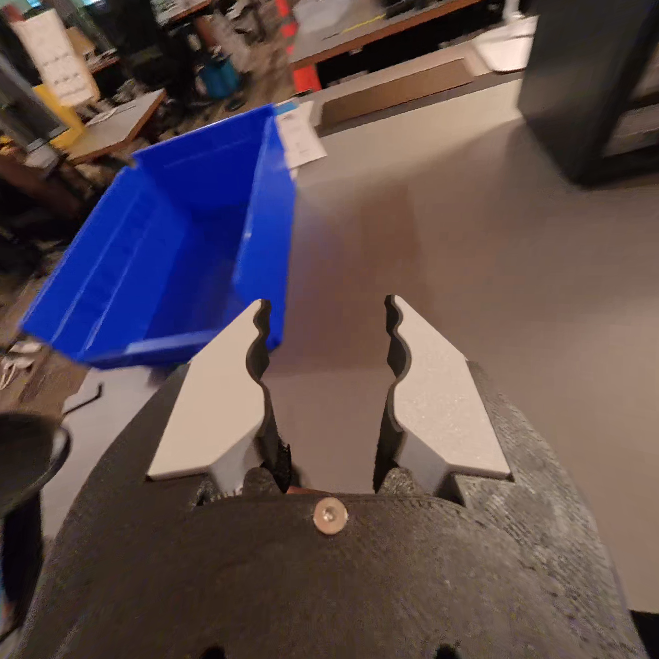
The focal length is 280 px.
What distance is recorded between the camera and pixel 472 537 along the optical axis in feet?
0.156

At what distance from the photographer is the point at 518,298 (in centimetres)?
23.5

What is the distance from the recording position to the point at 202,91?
11.643 feet

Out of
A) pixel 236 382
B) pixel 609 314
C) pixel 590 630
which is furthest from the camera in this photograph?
pixel 609 314

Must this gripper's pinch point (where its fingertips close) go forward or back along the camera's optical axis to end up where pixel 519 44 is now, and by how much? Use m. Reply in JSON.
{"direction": "forward", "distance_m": 0.284}

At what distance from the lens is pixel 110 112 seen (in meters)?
2.020

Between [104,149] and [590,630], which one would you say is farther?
[104,149]

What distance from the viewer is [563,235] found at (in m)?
0.253

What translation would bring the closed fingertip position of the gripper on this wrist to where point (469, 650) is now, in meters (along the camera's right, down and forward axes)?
(0.018, 0.059, -0.115)

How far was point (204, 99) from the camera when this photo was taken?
3531 millimetres

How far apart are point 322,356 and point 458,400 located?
7.38 inches

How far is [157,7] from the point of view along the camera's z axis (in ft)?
8.957

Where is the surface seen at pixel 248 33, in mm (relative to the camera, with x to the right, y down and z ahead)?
(-1276, -4659, 4346)

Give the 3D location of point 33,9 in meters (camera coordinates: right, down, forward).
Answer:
(-4.227, -4.575, 3.947)

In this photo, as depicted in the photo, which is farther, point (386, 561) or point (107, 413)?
point (107, 413)

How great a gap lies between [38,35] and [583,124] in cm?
310.5

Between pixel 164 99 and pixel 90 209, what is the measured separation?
2.770 meters

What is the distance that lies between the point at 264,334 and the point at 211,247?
0.325 meters

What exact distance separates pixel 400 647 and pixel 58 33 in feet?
10.254

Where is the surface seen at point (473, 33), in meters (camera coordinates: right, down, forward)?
(0.709, -1.455, 1.357)

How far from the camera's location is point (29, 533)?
199mm

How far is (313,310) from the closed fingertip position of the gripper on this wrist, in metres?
0.139

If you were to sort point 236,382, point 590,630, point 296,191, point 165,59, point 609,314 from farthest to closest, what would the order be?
1. point 165,59
2. point 296,191
3. point 609,314
4. point 236,382
5. point 590,630

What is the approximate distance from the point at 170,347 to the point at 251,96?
161.89 inches

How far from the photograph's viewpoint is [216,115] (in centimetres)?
324.8

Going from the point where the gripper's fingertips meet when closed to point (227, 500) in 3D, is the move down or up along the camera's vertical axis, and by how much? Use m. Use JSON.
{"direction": "down", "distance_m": 0.049}

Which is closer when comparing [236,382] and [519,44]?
[236,382]
